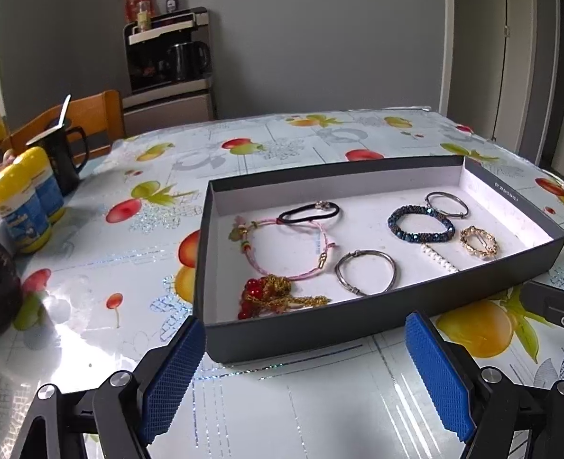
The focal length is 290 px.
What's the camera's distance to pixel (205, 394)?
About 14.3 cm
Estimate depth: pixel (466, 285).
About 15.5 cm
Tell me how far into the scene pixel (309, 5) sits, measured from the camera.
About 108.8 cm
Along the viewing direction, how far away is pixel (414, 94)?
About 141.5 cm
At what distance from the camera does pixel (465, 331) appear?
About 15.6 cm
Tell me if pixel (511, 149) is nearer to the camera than 100 cm.
No
What's the depth of pixel (321, 375) in this frame?
About 14.8 cm
